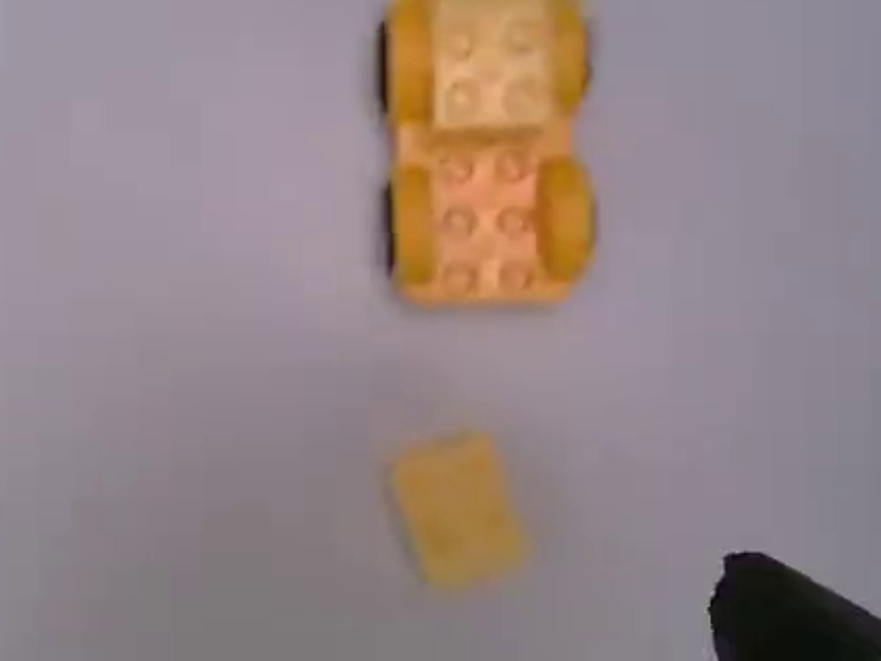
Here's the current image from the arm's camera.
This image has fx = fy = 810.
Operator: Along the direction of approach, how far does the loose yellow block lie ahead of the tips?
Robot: around 5 inches
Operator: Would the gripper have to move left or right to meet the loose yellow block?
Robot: right
